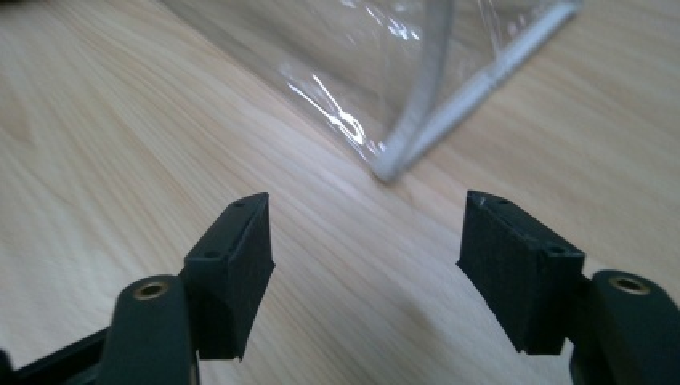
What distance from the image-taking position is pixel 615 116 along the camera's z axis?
0.18 m

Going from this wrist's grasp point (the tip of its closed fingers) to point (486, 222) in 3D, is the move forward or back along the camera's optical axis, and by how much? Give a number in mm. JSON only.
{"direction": "back", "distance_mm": 27}

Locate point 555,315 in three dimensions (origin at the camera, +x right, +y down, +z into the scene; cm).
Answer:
(4.3, 2.5, 6.9)

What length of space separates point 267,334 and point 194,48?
17.8 cm

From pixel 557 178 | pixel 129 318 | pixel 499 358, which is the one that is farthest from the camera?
pixel 557 178

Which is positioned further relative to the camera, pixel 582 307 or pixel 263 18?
pixel 263 18

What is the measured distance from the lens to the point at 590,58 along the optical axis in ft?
0.69

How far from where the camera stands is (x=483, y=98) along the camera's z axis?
19.1cm

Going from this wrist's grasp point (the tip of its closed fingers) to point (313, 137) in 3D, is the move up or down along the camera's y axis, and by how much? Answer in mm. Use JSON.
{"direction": "up", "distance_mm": 35}

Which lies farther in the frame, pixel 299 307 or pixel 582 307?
pixel 299 307

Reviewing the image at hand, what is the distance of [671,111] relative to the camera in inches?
7.29

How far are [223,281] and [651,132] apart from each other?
0.22 m

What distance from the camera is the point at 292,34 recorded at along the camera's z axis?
0.707 ft

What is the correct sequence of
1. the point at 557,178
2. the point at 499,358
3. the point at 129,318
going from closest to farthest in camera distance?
the point at 129,318
the point at 499,358
the point at 557,178

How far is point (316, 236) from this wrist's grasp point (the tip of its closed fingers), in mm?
46

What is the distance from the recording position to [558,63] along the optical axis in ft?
0.68

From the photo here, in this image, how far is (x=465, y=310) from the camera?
0.444ft

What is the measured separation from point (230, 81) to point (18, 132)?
0.359 ft

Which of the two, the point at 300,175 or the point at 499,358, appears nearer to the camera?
the point at 499,358

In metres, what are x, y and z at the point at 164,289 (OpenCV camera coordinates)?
(-0.032, 0.018, 0.064)

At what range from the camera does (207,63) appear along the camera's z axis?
21.0 centimetres

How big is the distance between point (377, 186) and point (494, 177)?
5.6cm

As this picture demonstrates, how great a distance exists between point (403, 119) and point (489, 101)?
1.99 inches

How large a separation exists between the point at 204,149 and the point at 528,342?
159 mm

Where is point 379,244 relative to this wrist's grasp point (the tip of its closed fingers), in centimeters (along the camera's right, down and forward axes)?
(0.8, 1.6, 3.8)

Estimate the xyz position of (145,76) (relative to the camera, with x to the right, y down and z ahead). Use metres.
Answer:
(-0.114, -0.068, 0.204)

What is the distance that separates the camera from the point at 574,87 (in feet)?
0.65
